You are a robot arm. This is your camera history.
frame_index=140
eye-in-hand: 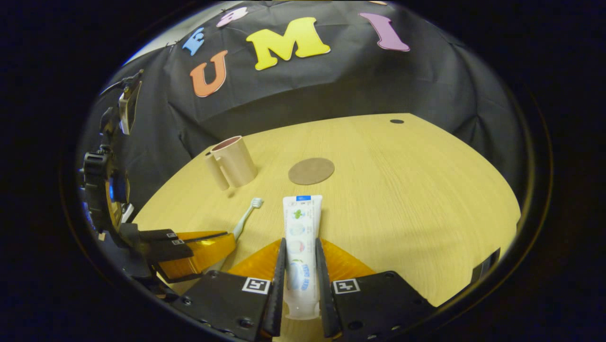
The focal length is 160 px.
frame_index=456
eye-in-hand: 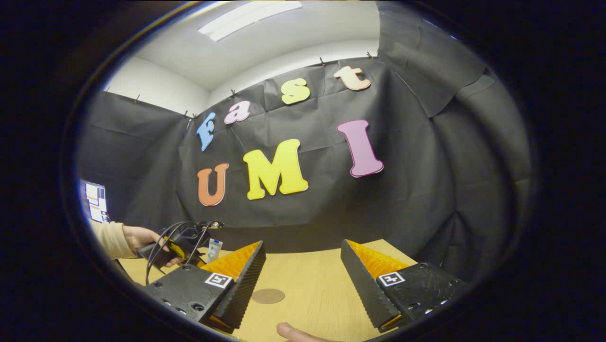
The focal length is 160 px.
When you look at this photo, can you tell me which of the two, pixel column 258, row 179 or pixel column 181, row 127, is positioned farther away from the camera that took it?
pixel column 181, row 127
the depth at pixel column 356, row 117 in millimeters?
684
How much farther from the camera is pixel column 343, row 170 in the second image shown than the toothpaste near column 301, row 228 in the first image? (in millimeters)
529
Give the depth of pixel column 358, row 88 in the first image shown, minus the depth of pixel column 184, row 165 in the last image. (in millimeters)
-483
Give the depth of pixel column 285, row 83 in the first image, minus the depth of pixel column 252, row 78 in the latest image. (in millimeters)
-1132
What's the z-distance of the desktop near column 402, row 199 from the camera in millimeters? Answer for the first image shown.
175
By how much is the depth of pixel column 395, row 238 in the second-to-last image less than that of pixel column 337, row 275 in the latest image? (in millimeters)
246
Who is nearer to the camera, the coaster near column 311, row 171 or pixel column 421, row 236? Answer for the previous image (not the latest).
pixel column 421, row 236
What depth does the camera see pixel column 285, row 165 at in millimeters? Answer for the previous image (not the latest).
339
